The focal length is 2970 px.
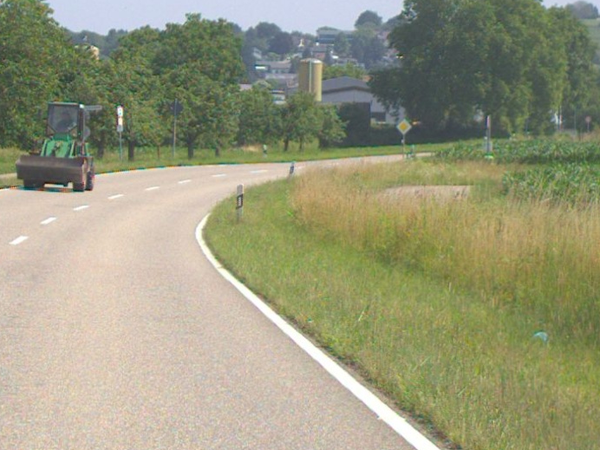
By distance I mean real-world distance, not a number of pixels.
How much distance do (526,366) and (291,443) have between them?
4.79m

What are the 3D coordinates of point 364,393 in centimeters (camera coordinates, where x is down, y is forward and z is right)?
(109, 1935, 42)

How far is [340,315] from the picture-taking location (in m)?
26.4

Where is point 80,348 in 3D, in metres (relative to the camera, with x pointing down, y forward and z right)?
(0.96, 23.18, -1.72)

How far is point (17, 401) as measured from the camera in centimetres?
1828

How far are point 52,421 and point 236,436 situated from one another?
122 cm

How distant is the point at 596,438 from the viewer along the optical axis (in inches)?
571

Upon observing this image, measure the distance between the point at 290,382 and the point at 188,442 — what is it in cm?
421

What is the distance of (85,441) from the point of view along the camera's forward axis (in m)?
15.7

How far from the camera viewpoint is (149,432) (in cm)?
1640

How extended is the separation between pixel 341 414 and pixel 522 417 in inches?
75.4

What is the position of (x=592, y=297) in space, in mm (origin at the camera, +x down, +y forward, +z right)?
(609, 25183, 2458)

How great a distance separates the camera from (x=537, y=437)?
49.6ft

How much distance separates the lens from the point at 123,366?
69.5 ft

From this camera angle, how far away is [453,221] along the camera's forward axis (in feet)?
121

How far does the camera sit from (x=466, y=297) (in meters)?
28.4
